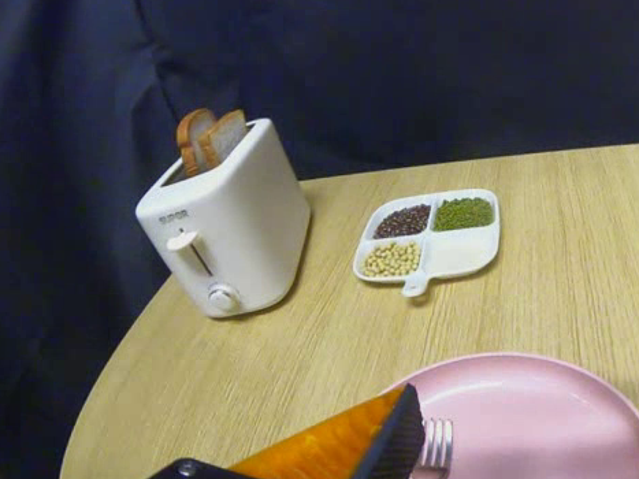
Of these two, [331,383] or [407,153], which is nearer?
[331,383]

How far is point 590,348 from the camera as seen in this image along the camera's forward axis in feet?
0.924

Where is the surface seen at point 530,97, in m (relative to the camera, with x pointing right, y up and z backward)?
(0.300, 0.247, -0.584)

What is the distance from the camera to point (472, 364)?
29.5 cm

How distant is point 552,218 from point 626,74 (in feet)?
1.012

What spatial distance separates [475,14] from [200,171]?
0.447m

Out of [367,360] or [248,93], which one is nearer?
[367,360]

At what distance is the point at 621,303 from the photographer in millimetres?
300

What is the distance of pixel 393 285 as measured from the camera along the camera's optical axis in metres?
0.444

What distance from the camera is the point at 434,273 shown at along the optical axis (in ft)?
1.334

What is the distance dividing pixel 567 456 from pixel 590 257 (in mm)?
228

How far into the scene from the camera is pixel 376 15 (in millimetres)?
620

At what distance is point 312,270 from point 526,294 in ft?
0.812

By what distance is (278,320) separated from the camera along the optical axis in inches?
18.44

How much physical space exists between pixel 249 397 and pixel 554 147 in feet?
1.943

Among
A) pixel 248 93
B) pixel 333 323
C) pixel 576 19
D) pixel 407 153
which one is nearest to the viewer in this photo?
pixel 333 323

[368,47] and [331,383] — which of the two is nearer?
[331,383]

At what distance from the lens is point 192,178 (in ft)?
1.423

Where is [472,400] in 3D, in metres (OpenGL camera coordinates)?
(0.097, -0.131, -0.286)

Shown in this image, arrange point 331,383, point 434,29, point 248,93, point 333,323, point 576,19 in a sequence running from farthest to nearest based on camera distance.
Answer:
1. point 248,93
2. point 434,29
3. point 576,19
4. point 333,323
5. point 331,383

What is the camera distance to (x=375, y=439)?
114mm

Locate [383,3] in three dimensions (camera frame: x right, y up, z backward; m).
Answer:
(0.061, 0.407, -0.601)

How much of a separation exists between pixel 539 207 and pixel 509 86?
10.24 inches
